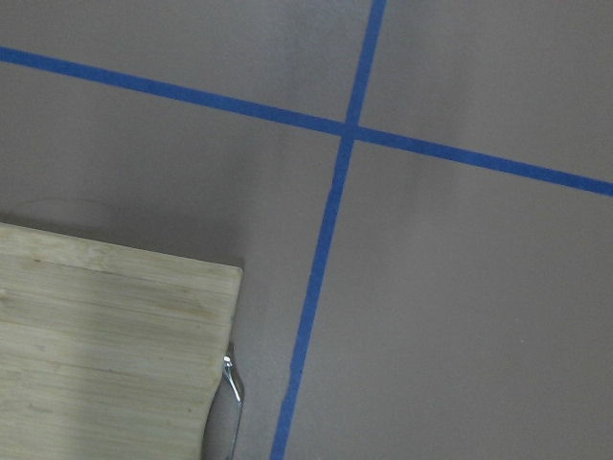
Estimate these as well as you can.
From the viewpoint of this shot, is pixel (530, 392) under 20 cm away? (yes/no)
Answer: No
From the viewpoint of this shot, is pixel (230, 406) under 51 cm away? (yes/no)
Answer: Yes
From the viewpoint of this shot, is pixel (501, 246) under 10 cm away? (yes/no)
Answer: No
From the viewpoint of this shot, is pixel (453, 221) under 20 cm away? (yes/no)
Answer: No
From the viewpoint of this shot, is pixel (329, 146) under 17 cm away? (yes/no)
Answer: No
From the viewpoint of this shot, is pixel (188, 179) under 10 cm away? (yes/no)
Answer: No
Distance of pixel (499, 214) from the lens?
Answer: 34.3 cm
